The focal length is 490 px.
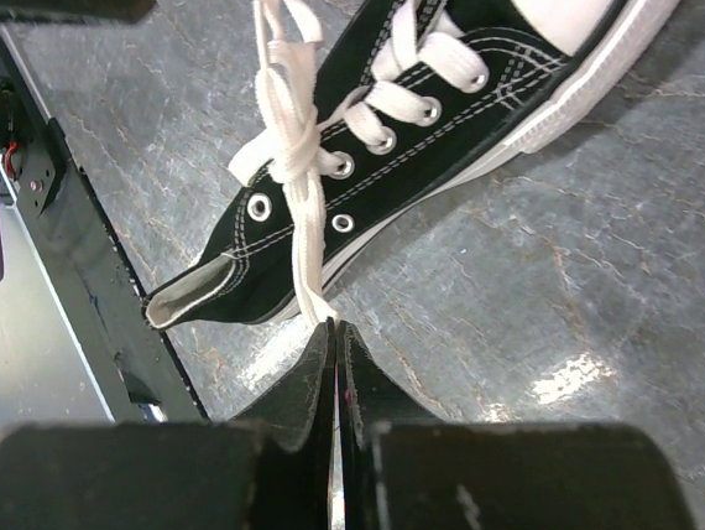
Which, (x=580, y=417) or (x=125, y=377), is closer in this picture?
(x=580, y=417)

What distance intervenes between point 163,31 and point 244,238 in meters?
0.206

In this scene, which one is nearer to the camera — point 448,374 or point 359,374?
point 359,374

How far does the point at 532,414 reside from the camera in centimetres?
20.0

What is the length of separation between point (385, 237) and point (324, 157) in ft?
0.252

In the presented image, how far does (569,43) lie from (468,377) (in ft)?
0.448

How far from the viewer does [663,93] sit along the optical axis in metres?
0.159

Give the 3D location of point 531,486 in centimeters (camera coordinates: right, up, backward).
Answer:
(1.2, -1.5, -3.2)

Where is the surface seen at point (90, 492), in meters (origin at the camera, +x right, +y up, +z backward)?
(-0.017, -0.015, -0.031)

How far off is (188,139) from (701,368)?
0.949ft

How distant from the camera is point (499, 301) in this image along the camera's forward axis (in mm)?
202

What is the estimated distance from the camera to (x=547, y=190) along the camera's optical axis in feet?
0.606

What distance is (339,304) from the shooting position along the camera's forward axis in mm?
252

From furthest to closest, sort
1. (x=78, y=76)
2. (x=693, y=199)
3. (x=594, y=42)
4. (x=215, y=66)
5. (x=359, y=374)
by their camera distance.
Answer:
(x=78, y=76), (x=215, y=66), (x=693, y=199), (x=594, y=42), (x=359, y=374)

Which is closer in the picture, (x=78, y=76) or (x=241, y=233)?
(x=241, y=233)

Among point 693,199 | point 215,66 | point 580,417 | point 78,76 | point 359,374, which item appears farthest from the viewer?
point 78,76

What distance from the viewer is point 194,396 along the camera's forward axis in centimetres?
34.4

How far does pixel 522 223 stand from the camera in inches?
7.55

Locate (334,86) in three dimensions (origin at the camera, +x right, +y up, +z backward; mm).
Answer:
(-7, 73, -197)

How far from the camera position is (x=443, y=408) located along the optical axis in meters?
0.224

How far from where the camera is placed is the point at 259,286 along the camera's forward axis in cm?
21.4

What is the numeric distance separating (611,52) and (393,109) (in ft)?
0.211

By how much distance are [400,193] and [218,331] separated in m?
0.184
